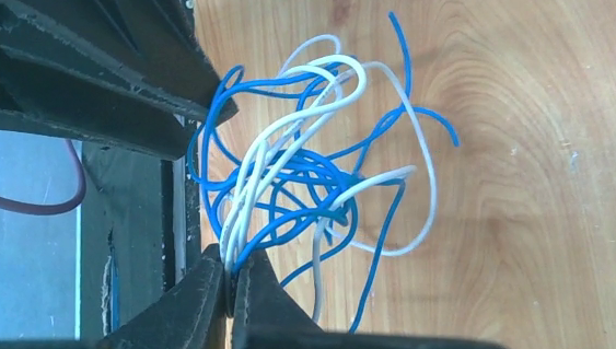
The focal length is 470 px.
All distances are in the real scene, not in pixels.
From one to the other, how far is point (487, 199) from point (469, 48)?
2.35 inches

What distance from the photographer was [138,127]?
0.18m

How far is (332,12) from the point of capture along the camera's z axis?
9.54 inches

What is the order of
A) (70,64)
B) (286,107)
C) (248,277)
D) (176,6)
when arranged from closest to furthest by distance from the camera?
(248,277), (70,64), (176,6), (286,107)

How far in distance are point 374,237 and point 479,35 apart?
90 mm

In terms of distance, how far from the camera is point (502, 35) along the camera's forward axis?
18.8cm

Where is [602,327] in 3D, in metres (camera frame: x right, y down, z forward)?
(0.091, 0.048, 0.155)

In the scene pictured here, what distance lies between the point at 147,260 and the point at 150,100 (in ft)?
0.64

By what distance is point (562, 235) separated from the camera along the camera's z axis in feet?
0.54

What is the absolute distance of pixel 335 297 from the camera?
21.8 cm

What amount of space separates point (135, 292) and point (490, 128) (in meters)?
0.25

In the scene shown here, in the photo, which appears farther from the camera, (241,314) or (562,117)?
(562,117)

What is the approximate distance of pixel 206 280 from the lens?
0.344 ft

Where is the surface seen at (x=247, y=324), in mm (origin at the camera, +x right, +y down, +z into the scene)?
(-11, 27, 82)

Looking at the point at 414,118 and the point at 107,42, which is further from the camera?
the point at 414,118

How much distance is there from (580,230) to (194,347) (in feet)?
0.46

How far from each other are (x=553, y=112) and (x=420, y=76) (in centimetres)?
5.4

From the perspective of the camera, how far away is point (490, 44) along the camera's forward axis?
190mm

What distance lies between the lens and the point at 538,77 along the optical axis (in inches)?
7.00

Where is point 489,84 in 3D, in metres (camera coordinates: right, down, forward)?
(0.067, -0.033, 0.188)

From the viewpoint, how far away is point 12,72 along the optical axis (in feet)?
0.51

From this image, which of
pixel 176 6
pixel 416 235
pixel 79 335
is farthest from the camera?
pixel 79 335

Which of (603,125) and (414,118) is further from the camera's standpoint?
(414,118)
